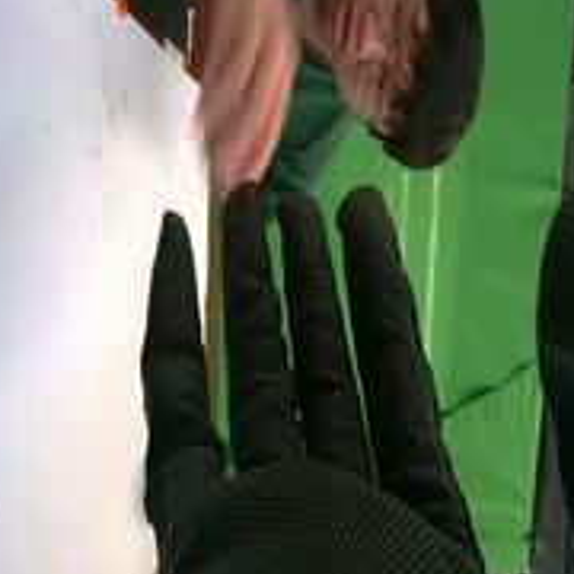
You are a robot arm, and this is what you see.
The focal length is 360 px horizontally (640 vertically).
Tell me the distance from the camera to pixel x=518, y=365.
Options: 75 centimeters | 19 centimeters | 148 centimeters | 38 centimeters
148 centimeters

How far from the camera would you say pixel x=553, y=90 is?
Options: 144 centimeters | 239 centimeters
144 centimeters

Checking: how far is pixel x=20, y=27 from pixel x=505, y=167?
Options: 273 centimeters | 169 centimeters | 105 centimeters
169 centimeters

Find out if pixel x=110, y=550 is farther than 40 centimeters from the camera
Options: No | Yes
No

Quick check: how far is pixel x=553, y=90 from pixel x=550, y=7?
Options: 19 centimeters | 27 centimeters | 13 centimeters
19 centimeters

